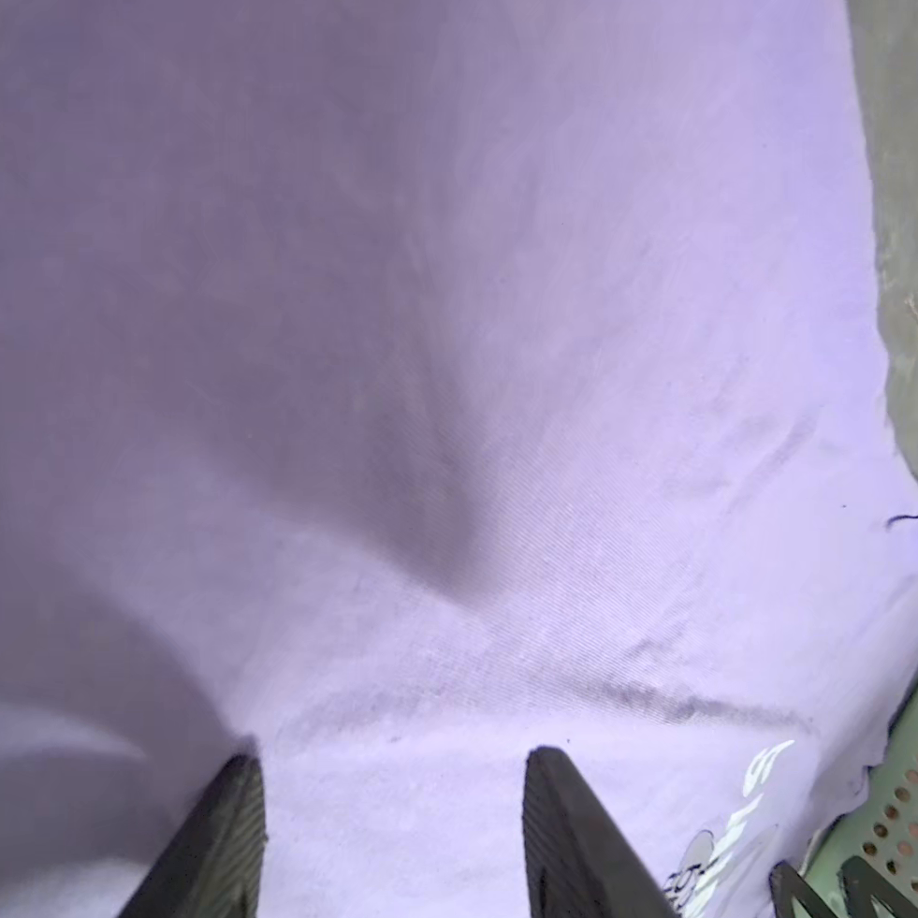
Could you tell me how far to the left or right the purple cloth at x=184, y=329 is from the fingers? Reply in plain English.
The TCP must translate sideways to align with the purple cloth, by 22 mm left.

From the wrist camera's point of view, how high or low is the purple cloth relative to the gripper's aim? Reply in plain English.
To bring the jaws onto the purple cloth vertically in the wrist view, the gripper should travel 67 mm up.

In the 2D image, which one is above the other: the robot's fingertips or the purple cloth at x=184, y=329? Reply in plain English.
In the 2D image, the purple cloth at x=184, y=329 is above the robot's fingertips.

